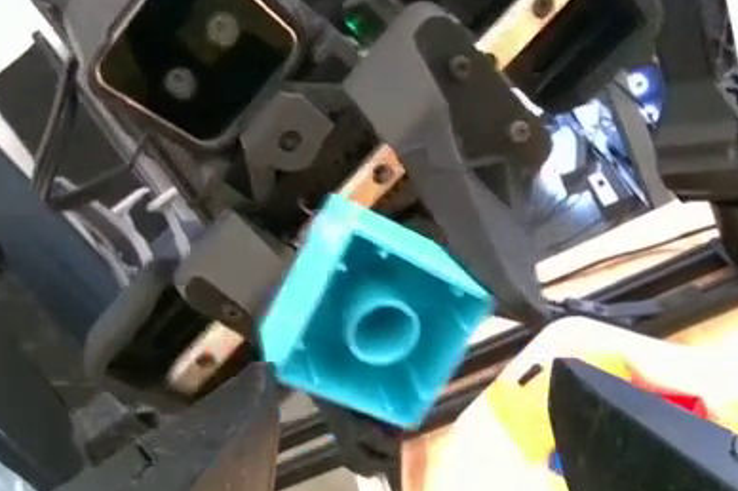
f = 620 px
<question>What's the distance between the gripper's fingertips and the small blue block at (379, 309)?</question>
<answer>2.0 cm</answer>
